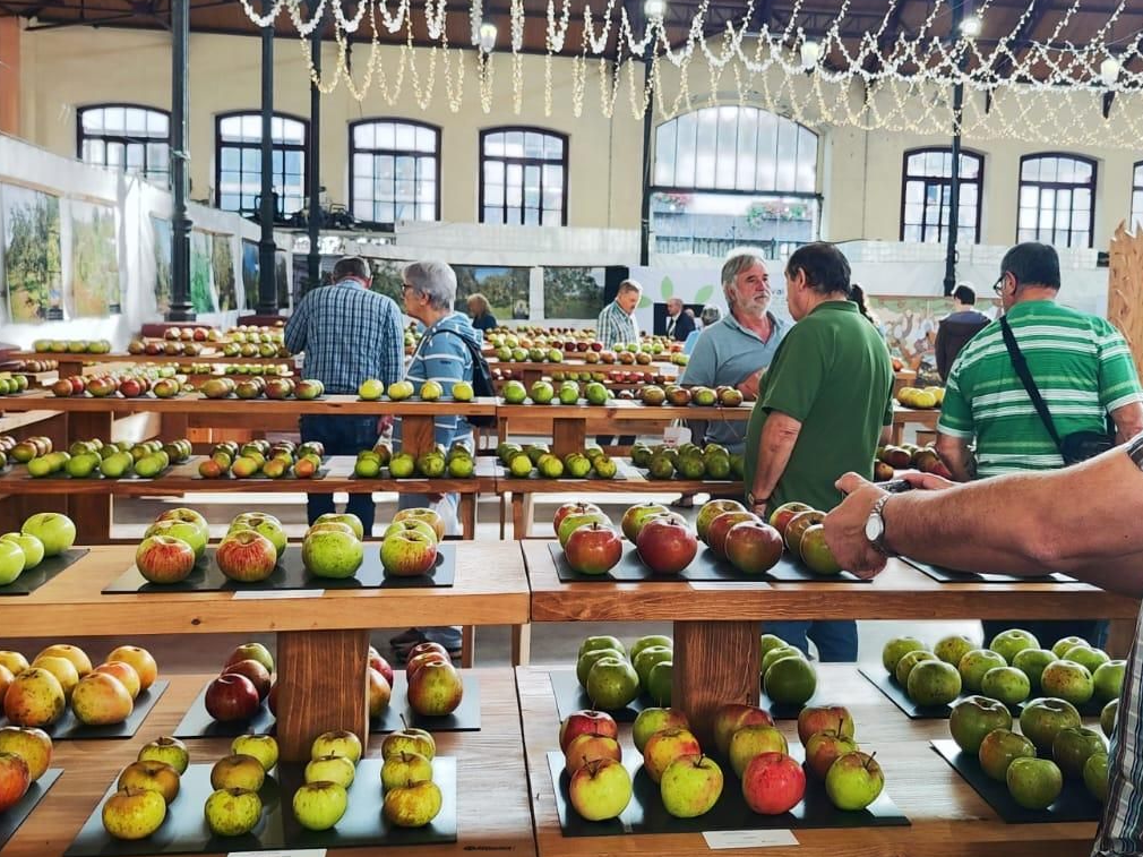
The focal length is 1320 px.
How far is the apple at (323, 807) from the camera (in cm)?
203.7
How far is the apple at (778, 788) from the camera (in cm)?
211.5
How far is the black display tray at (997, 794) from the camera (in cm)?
225.4
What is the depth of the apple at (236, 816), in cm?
202.3
